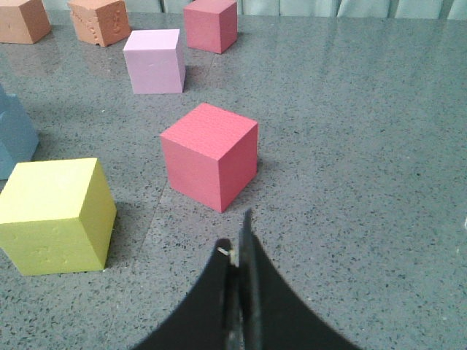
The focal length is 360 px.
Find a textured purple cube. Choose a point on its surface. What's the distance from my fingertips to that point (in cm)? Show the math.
Where the fingertips would meet: at (240, 265), depth: about 11.7 cm
Textured purple cube: at (153, 52), depth: about 42.9 cm
Ahead = object depth - fingertip depth = 42.9 - 11.7 = 31.2 cm
Right of the fingertips: about -9.5 cm
Down from the fingertips: about -16.7 cm
Total distance = sqrt(ahead^2 + right^2 + down^2) = sqrt(31.2^2 + (-9.5)^2 + (-16.7)^2) = 36.6 cm
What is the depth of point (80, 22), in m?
0.569
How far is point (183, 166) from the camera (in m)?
0.304
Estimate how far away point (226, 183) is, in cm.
29.9
